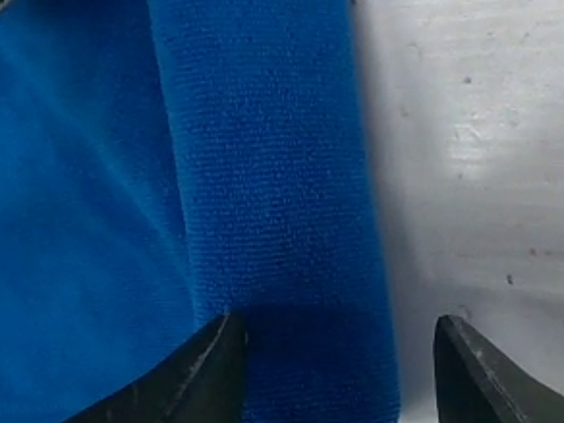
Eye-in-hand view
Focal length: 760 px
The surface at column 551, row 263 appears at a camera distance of 151 millimetres.
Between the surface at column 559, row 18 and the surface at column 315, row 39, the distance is 46 millimetres.
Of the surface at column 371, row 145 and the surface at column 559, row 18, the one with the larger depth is the surface at column 371, row 145.
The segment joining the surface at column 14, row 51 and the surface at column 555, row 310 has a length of 148 millimetres.
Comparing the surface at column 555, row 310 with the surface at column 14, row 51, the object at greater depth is the surface at column 14, row 51.
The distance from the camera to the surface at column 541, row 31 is 141 millimetres.
